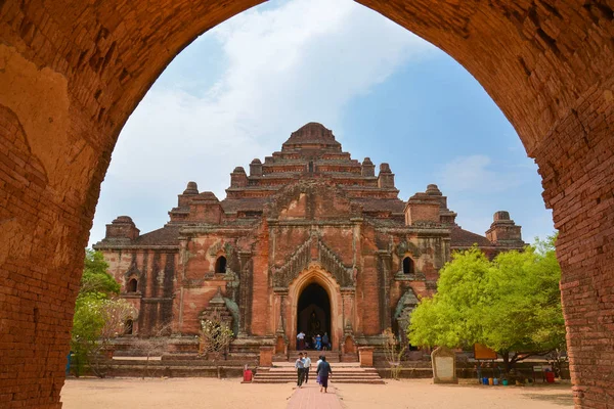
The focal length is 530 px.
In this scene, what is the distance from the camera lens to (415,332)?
966 inches

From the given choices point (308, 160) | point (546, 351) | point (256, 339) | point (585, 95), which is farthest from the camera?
point (308, 160)

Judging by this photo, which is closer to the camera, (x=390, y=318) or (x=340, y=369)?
(x=340, y=369)

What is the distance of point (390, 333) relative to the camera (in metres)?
26.9

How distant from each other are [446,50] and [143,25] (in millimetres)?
4590

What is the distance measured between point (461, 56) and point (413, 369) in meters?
19.7

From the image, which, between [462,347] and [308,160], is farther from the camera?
[308,160]

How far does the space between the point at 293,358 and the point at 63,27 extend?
76.4 feet

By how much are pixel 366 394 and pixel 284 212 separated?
13661mm

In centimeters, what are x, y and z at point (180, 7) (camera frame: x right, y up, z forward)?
(-162, 253, 686)

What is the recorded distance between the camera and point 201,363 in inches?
1004

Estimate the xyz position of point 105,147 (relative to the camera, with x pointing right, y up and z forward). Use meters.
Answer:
(-2.74, 0.77, 7.29)

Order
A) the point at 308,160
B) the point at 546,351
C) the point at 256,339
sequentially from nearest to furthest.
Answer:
the point at 546,351 < the point at 256,339 < the point at 308,160

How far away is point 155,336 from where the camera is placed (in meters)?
34.0

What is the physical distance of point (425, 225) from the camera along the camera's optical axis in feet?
105

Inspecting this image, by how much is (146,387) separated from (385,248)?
14869 mm

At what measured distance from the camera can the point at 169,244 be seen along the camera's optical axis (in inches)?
1427

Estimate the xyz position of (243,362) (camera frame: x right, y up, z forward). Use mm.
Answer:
(-3066, -7580, 25625)

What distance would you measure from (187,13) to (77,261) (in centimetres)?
357

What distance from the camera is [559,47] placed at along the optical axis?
614cm

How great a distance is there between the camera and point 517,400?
16.9 metres

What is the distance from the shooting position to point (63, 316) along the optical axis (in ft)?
21.7

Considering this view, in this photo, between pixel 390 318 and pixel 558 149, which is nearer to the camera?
pixel 558 149
